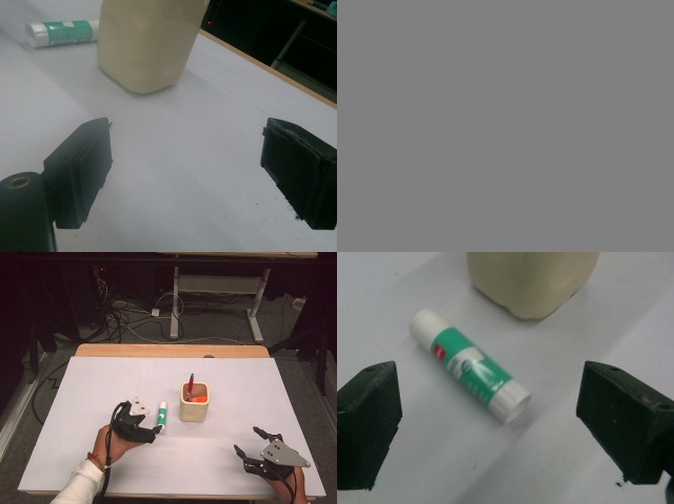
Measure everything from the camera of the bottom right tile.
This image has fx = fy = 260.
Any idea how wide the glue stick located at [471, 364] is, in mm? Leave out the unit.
24

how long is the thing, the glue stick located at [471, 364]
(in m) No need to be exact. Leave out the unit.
0.10

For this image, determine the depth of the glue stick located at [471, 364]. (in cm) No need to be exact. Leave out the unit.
16

